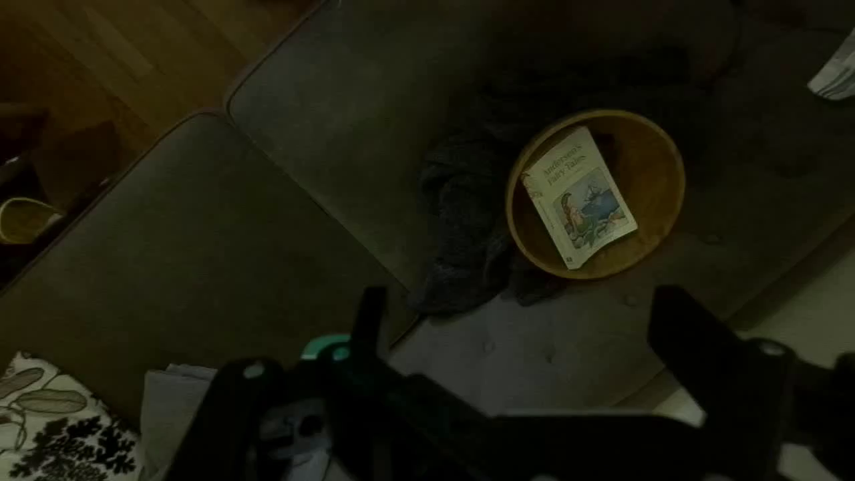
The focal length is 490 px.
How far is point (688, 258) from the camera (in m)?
0.803
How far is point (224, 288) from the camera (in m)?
0.889
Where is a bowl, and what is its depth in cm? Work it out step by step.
Pixel: (650, 194)
Edges: (509, 233), (680, 155)
Apparent size = sqrt((680 - 509)^2 + (233 - 155)^2) = 188 px
Physical size: about 28.2 cm
Distance from the camera = focal length * physical size / apparent size = 490 * 28.2 / 188 = 73.5 cm
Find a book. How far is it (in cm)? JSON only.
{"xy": [582, 200], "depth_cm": 80.2}
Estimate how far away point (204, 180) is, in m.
0.845
